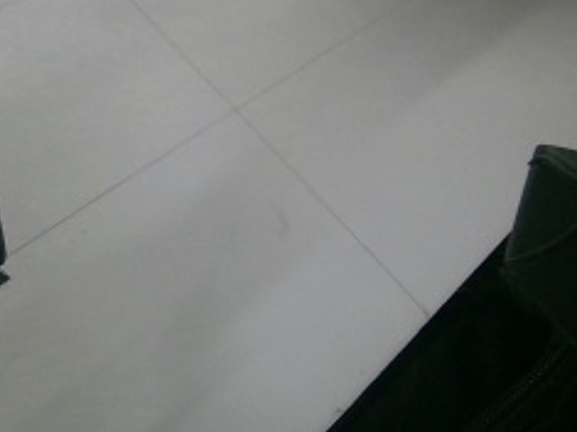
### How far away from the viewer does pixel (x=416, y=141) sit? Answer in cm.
About 23.6cm from the camera.

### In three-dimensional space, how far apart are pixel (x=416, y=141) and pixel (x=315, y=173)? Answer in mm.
~51mm

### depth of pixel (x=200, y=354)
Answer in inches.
Roughly 6.7in from the viewpoint.

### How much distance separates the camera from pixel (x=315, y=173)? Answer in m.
Its depth is about 0.213m.

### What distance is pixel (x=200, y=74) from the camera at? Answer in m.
It's roughly 0.216m from the lens.

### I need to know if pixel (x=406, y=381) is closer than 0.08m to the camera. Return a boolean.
False

